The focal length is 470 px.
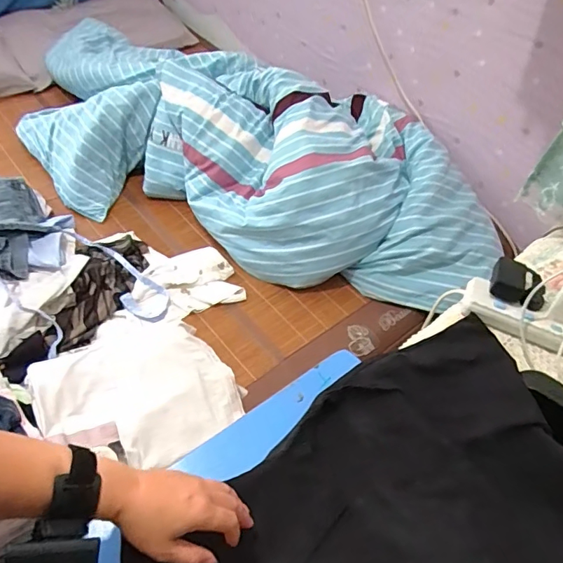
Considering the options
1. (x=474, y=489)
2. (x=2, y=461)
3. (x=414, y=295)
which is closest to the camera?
(x=2, y=461)

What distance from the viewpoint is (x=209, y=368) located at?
2.694 feet

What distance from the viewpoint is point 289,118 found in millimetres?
1201

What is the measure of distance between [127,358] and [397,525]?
49.0cm

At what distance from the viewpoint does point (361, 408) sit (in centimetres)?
60.3

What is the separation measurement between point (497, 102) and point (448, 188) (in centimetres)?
24.0

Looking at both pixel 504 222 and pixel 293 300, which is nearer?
pixel 293 300

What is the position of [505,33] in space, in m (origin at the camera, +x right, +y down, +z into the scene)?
(0.520, -0.576, 1.115)

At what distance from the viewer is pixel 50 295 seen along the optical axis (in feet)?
3.474

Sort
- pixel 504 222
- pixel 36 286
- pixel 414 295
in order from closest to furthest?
pixel 36 286 → pixel 414 295 → pixel 504 222

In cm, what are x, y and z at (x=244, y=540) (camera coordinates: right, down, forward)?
(-3.9, 27.7, 50.1)

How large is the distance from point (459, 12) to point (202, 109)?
688 millimetres

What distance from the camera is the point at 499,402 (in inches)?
24.16

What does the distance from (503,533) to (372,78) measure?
132.2cm

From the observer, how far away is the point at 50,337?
1.028 m

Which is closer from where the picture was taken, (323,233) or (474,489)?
(474,489)

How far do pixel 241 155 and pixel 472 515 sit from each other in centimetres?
100.3

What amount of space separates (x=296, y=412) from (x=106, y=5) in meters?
2.067

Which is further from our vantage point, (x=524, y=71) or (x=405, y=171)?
(x=405, y=171)

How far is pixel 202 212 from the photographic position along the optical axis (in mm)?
1217

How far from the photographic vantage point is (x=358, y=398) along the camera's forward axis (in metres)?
0.609

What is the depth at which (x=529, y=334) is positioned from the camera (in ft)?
2.376

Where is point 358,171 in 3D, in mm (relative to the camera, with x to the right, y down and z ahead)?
(181, -258, 1112)
